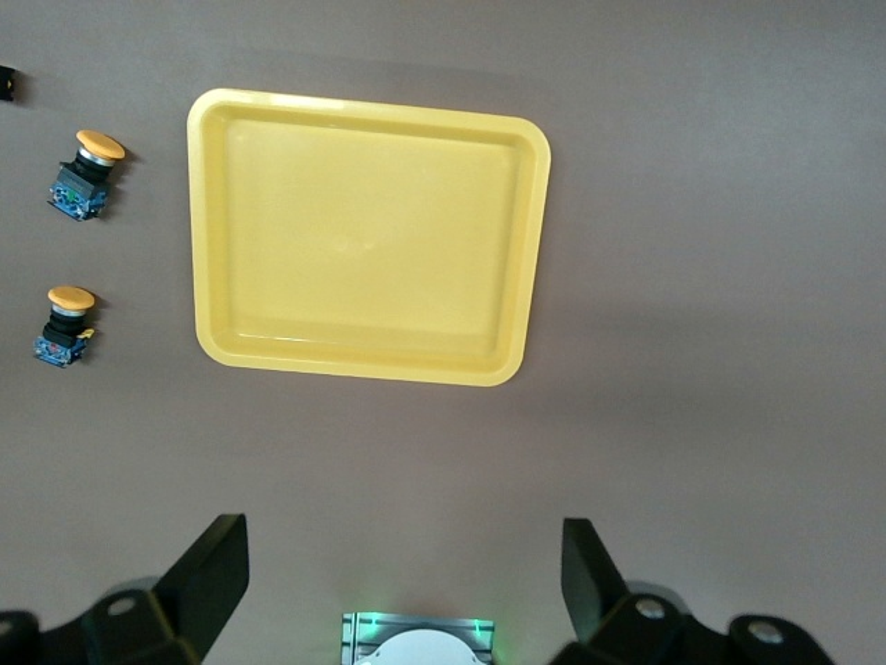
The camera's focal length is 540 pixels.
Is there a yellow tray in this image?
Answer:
yep
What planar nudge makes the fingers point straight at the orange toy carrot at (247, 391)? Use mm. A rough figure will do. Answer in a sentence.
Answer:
There isn't an orange toy carrot in this view.
